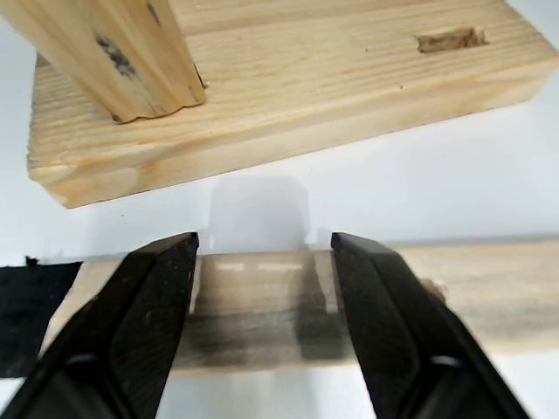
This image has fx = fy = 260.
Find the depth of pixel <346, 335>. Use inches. I'd estimate 3.8 in.
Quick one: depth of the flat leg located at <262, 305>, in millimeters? Depth: 99 mm.
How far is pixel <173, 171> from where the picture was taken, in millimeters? Approximately 125 mm.
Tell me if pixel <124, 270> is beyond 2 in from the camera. Yep.
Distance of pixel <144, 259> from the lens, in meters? That's 0.070 m.
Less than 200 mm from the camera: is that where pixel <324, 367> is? Yep.
